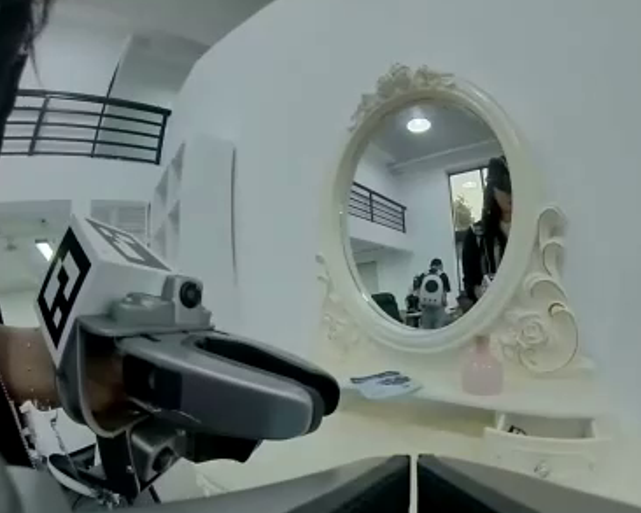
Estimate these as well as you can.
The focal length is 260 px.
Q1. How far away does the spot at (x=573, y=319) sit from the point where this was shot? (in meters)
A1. approx. 0.303 m

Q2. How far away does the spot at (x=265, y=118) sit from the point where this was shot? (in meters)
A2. approx. 1.237 m

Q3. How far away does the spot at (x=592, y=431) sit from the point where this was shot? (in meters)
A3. approx. 0.167 m

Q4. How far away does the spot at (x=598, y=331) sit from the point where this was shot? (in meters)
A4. approx. 0.273 m

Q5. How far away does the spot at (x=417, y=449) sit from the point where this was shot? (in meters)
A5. approx. 0.354 m

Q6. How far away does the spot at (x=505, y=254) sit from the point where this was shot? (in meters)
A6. approx. 0.414 m

